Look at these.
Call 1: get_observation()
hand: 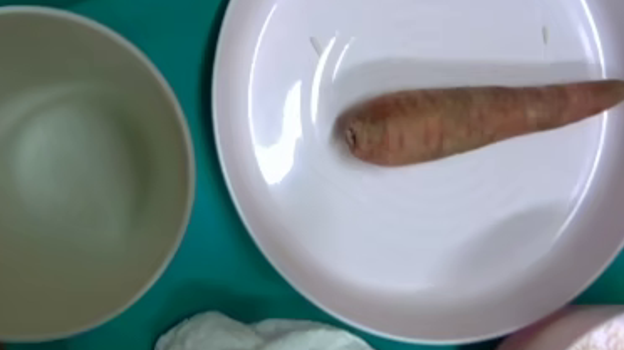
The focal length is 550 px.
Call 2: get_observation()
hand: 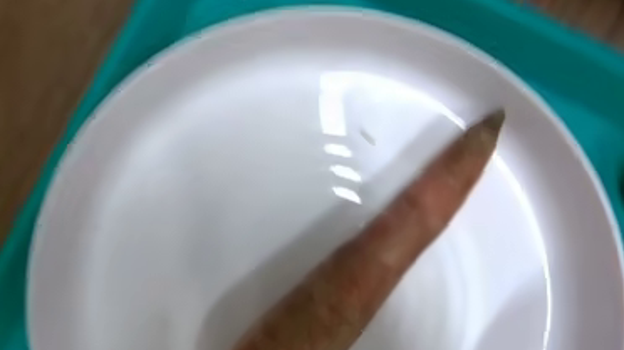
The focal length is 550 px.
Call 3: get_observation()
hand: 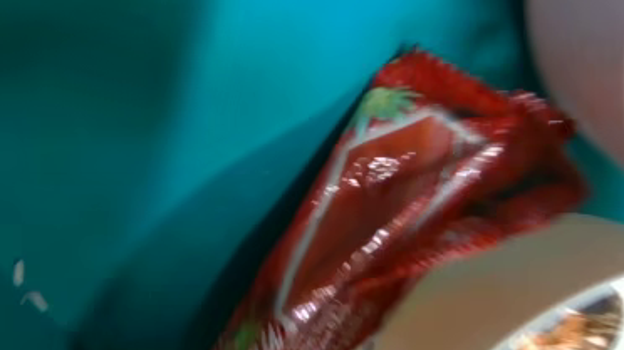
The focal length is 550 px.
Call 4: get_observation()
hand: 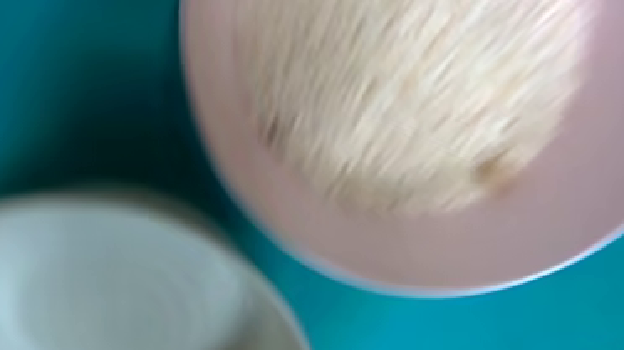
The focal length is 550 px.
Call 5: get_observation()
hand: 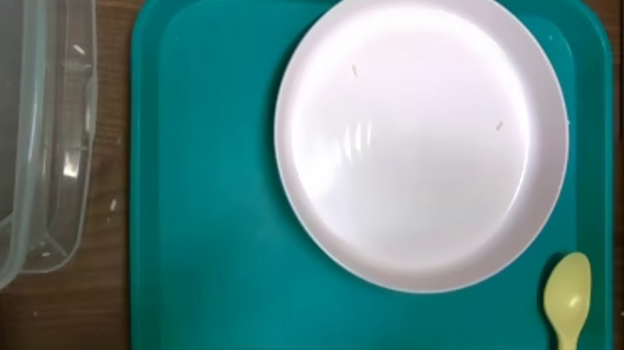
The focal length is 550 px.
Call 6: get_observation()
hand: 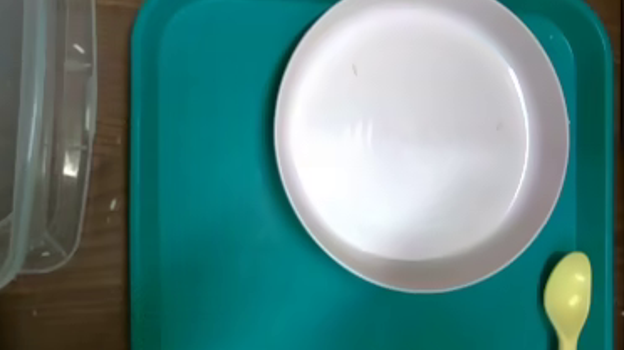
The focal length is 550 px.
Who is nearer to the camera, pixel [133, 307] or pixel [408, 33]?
Pixel [133, 307]

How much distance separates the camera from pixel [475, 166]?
35.8 centimeters

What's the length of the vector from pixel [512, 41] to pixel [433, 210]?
11.7 centimeters

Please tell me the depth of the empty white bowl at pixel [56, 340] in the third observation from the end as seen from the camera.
15.6 centimeters

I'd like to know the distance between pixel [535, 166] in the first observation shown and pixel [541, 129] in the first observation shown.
2.3 centimeters

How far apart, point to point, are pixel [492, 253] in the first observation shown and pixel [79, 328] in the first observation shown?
17.4 centimeters

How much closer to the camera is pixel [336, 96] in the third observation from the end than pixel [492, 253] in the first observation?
9.8 centimeters

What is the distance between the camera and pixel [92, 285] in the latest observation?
29.7 centimeters

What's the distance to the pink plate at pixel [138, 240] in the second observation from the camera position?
18.9 centimeters

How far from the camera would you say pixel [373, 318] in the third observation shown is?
12.7 centimeters

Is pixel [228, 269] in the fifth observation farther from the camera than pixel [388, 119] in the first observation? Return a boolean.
True

